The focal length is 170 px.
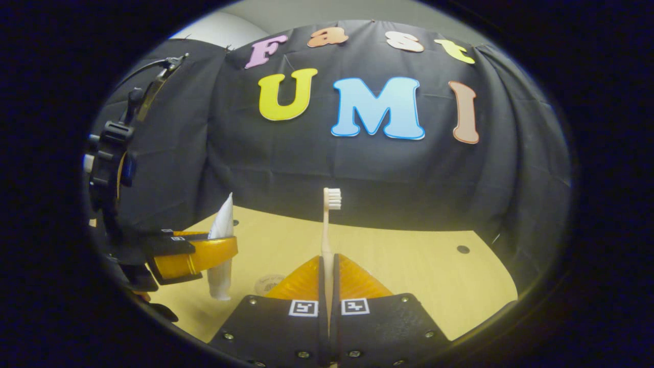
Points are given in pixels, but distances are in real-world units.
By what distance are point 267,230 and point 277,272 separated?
0.656 ft

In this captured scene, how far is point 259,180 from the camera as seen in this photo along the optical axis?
0.735 metres

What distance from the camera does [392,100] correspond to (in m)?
0.467

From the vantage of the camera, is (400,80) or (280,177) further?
(280,177)

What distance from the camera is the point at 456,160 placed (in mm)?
463

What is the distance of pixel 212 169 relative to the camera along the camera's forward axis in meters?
0.788

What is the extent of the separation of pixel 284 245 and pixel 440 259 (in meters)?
0.440

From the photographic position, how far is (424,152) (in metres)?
0.494

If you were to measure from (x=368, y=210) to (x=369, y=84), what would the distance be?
1.817 ft

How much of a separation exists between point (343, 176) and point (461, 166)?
0.467m

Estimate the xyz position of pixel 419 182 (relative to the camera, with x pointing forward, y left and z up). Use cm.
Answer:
(53.6, -34.2, 7.2)

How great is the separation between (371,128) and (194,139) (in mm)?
984

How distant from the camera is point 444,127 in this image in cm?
43.5

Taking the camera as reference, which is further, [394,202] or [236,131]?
[236,131]

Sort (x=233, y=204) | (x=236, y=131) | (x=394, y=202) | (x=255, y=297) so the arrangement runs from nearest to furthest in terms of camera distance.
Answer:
(x=255, y=297) → (x=394, y=202) → (x=236, y=131) → (x=233, y=204)

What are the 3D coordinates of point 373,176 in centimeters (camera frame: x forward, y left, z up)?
(58.0, -17.6, 9.9)

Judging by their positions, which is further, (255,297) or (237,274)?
(237,274)

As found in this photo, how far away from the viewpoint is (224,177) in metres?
0.799

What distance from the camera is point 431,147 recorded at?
18.86 inches

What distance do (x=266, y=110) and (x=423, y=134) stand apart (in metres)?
0.647

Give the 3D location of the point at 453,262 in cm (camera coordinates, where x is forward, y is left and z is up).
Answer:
(33.4, -36.1, -19.9)

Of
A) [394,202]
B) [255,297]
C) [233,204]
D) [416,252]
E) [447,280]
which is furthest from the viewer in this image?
[233,204]

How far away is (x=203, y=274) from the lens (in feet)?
0.865
